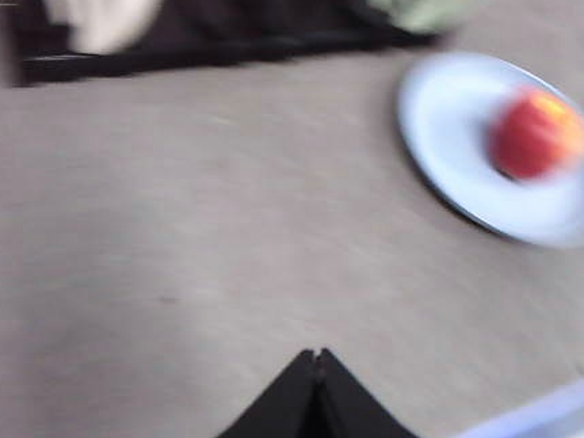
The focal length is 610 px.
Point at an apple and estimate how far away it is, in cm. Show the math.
Position in the image: (535, 134)
Edge pixels: (504, 107), (567, 170)
Size in the image = √((567 − 504)² + (170 − 107)²) = 89 px
Real size ≈ 7.5 cm
Distance = focal length × real size / size in the image = 610 × 7.5 / 89 = 51.4 cm
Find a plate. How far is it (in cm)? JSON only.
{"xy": [457, 136], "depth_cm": 55.8}
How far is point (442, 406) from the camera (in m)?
0.43
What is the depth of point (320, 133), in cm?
52.3
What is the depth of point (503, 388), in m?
0.45
